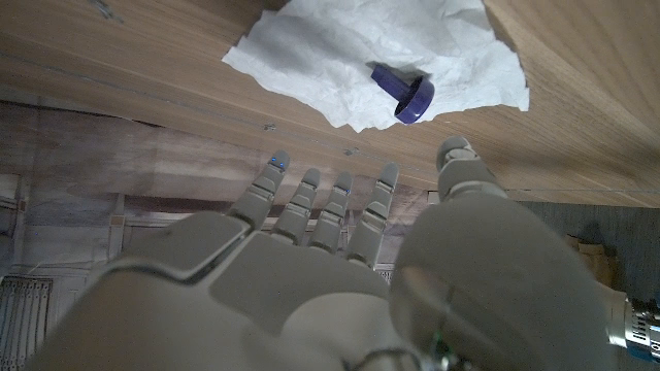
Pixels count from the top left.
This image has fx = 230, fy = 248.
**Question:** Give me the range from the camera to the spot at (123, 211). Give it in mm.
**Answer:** 550 mm

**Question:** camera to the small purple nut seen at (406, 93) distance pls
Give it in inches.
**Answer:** 7.4 in

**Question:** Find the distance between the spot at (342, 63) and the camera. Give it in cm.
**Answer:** 18.5 cm

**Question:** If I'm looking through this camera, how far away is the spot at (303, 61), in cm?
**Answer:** 18.9 cm

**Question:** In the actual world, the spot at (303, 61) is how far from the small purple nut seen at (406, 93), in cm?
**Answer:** 8.8 cm

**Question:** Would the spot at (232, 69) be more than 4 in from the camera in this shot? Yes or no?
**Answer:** yes

